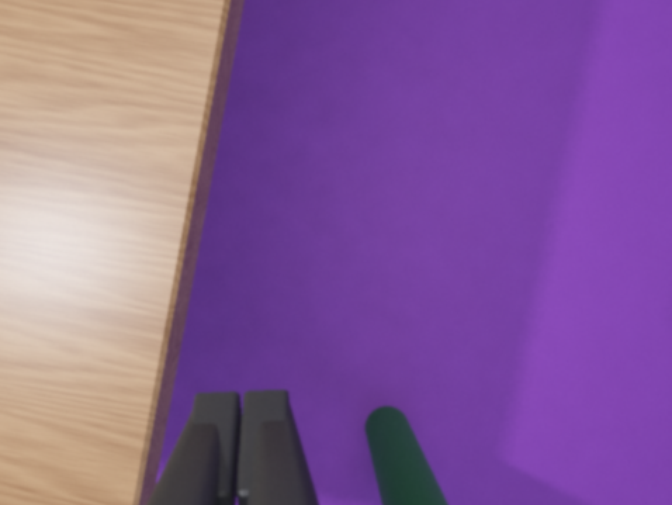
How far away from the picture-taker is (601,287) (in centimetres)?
117.4

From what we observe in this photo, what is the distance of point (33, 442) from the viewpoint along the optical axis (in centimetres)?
22.3

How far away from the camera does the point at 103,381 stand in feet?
0.733

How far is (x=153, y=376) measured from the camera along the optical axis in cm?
22.4

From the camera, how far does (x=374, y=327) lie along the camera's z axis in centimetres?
116.4

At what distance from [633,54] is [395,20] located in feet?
1.515

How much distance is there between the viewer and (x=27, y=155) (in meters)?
0.221

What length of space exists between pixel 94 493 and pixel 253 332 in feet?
3.080

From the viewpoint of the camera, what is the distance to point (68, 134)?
0.726ft

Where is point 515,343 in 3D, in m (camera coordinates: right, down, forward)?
(0.356, 0.183, 1.172)

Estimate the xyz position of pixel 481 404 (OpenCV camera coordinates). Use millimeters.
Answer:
(291, 306, 1172)

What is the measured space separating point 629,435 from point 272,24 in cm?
108.2

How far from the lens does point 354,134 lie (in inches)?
45.51

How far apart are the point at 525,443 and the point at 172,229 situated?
112.3 cm

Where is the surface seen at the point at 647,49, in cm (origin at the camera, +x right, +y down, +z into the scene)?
(59.7, -38.9, 116.7)

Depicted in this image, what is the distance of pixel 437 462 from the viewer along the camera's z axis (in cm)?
117.2
